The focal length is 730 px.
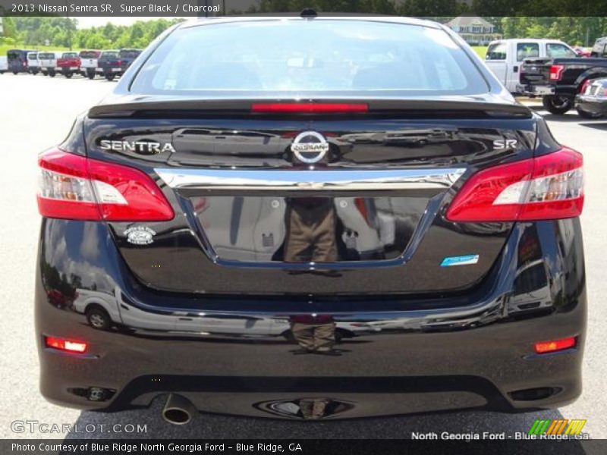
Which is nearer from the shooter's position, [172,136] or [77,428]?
[172,136]

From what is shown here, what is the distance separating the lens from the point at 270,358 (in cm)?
227

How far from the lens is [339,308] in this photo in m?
2.28

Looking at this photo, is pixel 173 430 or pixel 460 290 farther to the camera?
pixel 173 430

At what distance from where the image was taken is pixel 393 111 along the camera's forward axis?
234 centimetres

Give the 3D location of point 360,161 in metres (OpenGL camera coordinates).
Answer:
(0.18, 0.20, -2.27)

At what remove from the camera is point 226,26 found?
3.50 meters

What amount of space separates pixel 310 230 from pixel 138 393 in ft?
2.54

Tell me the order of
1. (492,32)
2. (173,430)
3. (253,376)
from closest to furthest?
(253,376) < (173,430) < (492,32)

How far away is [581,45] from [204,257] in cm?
6167

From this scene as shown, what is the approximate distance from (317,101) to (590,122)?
1761cm

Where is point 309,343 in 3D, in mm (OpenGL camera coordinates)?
(20, -361, -2262)

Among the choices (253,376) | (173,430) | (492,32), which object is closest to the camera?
(253,376)

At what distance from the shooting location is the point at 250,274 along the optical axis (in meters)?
2.31

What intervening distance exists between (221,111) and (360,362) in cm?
91

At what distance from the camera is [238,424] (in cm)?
314

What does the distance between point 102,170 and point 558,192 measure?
1491mm

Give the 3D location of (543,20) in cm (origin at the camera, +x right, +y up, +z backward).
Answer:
(2065, 1778, -6278)

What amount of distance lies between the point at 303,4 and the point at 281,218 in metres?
77.9

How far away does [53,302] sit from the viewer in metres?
2.43

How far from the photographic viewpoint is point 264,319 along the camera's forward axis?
226 cm

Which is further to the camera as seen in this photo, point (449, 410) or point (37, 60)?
point (37, 60)

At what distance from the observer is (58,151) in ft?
8.15
